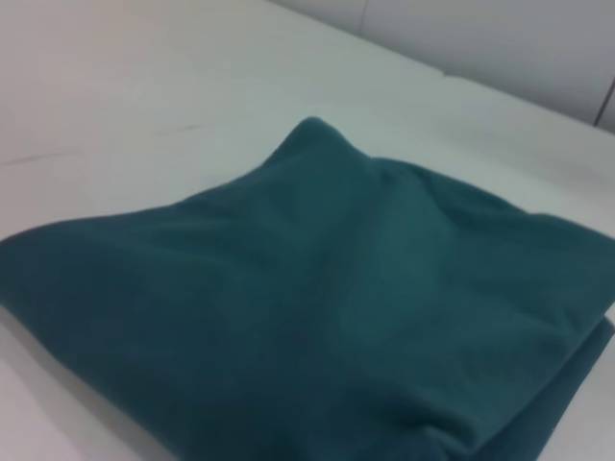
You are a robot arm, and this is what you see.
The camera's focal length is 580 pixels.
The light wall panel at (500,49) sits 79 centimeters from the camera.
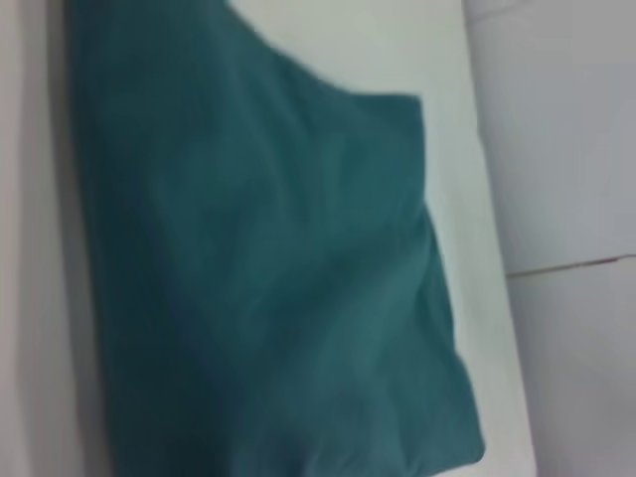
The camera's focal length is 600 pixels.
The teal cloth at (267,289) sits 22 centimeters from the camera.
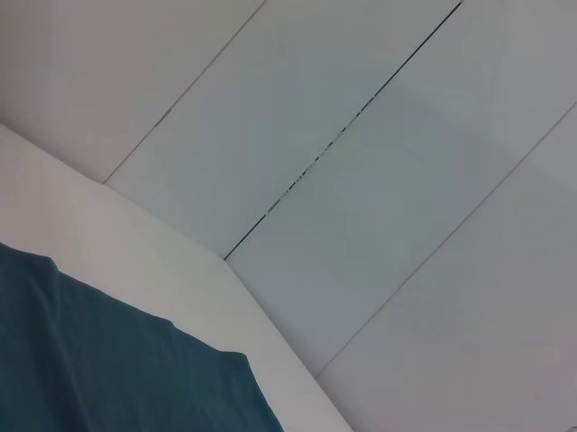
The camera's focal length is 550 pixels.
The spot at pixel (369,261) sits 112 centimeters from the camera.
